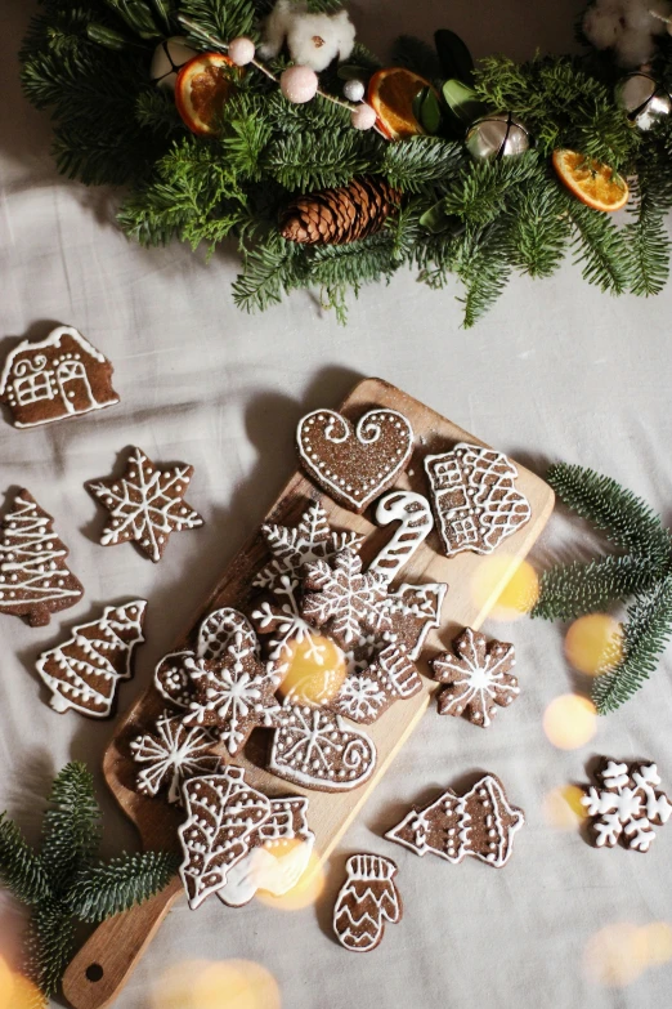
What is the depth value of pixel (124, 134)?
26.8 inches
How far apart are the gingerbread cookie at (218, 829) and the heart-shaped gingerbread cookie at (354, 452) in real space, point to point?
9.2 inches
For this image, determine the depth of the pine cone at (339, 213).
25.0 inches
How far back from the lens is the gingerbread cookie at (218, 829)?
26.1 inches
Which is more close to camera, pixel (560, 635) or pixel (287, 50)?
pixel (287, 50)
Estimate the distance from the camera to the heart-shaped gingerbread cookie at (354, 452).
27.9 inches
